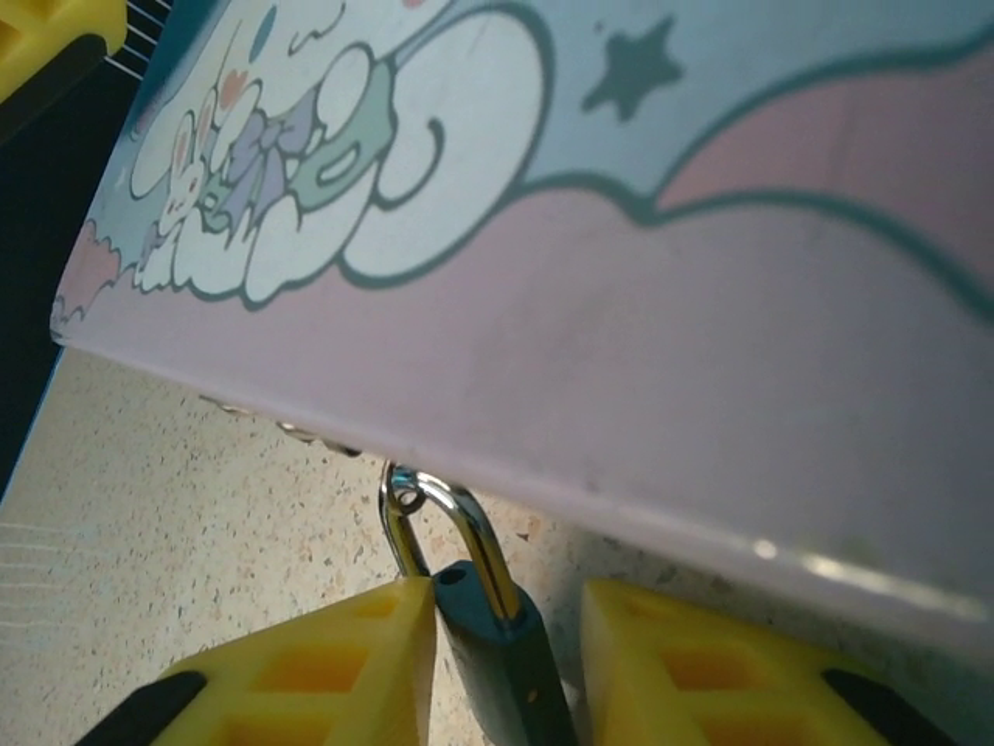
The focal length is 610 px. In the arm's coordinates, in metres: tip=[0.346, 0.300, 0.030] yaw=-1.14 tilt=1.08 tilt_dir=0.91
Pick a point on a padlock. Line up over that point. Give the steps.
Padlock: at (500, 662)
Going straight down, the gripper lands at: (508, 605)
Error right in the picture: about 0.003 m
Error up in the picture: about -0.009 m
Picture right, in the arm's axes = (cos(yaw), sin(yaw)) = (cos(-1.14), sin(-1.14)) = (0.418, -0.909)
Picture up, in the arm's axes = (-sin(yaw), cos(yaw)) = (0.909, 0.418)
Move = error right * picture right + error up * picture up = 0.003 * (0.418, -0.909) + (-0.009) * (0.909, 0.418) = (-0.007, -0.006) m
Goal = tip + move = (0.346, 0.300) + (-0.007, -0.006) = (0.339, 0.294) m
Distance to move = sqrt((-0.007)^2 + (-0.006)^2) = 0.009 m
Lined up to begin with (within 0.02 m)? 0.009 < 0.02, so yes
